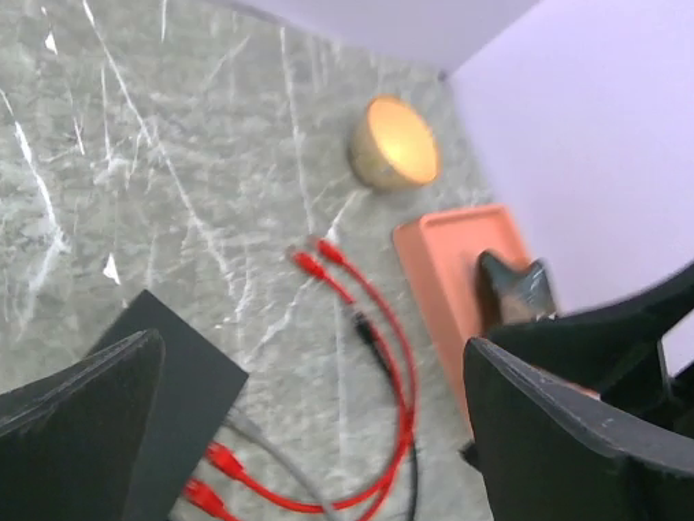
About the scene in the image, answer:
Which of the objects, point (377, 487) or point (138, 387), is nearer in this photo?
point (138, 387)

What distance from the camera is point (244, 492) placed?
379 mm

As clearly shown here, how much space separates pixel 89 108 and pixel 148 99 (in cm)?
5.7

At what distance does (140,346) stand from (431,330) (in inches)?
19.12

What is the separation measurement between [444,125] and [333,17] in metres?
0.237

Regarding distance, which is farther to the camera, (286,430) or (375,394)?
(375,394)

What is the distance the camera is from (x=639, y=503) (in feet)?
0.208

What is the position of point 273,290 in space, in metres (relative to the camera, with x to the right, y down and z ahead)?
(-0.065, 0.027, 0.472)

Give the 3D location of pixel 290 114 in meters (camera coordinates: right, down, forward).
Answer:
(-0.061, -0.159, 0.588)

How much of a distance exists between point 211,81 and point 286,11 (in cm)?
18.1

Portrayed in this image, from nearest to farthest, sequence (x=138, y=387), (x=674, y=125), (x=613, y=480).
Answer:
(x=613, y=480) → (x=138, y=387) → (x=674, y=125)

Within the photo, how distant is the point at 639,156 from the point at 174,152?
60.3cm

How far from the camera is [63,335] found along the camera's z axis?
0.341m

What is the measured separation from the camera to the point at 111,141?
0.425 meters

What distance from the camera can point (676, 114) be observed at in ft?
2.278

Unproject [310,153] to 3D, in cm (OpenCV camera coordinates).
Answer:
(-4.0, -11.5, 58.4)

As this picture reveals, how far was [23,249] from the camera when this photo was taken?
0.347 meters

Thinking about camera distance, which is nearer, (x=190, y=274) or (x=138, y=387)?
(x=138, y=387)

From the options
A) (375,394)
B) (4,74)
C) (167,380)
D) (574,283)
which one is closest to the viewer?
(167,380)

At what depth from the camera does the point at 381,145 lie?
0.564 m

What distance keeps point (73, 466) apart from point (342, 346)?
0.408 metres

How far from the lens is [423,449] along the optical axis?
0.516 meters

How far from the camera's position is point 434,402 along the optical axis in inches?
21.81
